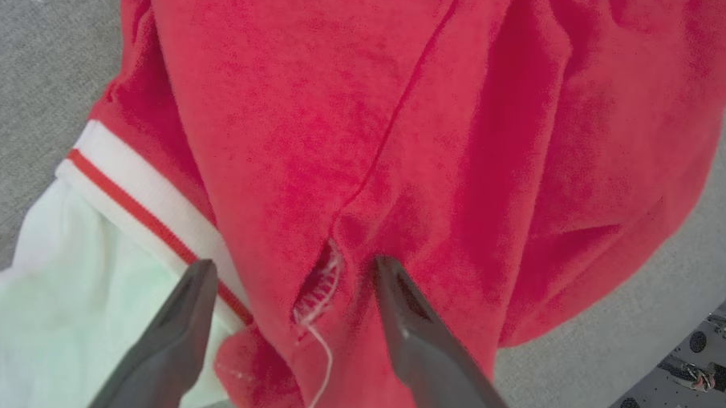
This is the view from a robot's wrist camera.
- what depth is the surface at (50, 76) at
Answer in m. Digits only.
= 0.121
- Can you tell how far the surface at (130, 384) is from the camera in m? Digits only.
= 0.060
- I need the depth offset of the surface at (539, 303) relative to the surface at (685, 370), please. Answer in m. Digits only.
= -0.333
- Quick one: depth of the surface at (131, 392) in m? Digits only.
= 0.059
